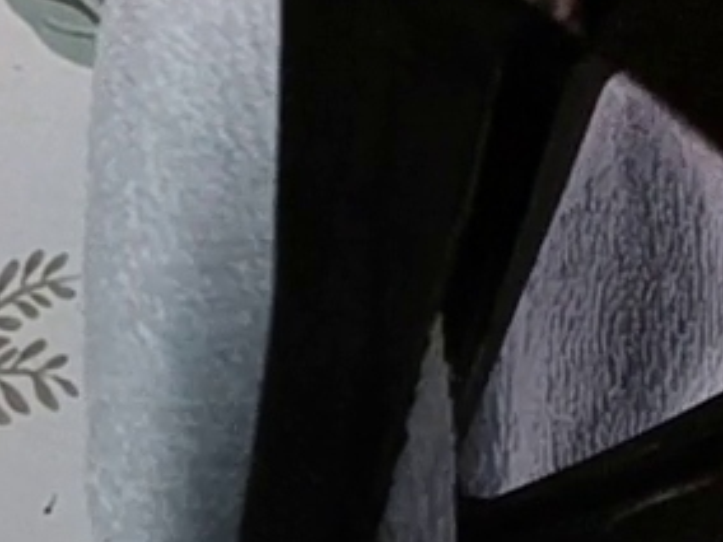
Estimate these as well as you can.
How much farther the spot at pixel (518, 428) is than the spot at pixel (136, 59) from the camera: 1.2 inches.
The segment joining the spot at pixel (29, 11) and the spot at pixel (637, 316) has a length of 3.7 inches.
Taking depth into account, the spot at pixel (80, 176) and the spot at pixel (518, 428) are 2.5 inches apart.
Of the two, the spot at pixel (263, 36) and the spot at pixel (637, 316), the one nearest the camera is the spot at pixel (263, 36).
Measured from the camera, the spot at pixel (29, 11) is 4.1 inches away.
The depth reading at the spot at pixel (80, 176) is 4.1 inches.
